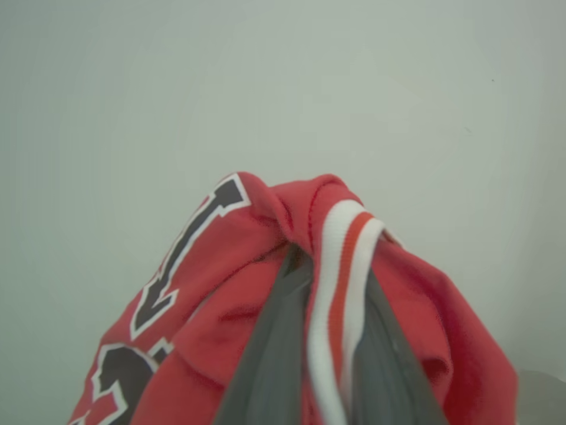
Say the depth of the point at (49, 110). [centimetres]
42.4
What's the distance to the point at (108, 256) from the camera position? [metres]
0.473
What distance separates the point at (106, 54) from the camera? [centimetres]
42.2
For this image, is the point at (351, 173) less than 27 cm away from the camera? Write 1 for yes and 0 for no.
0
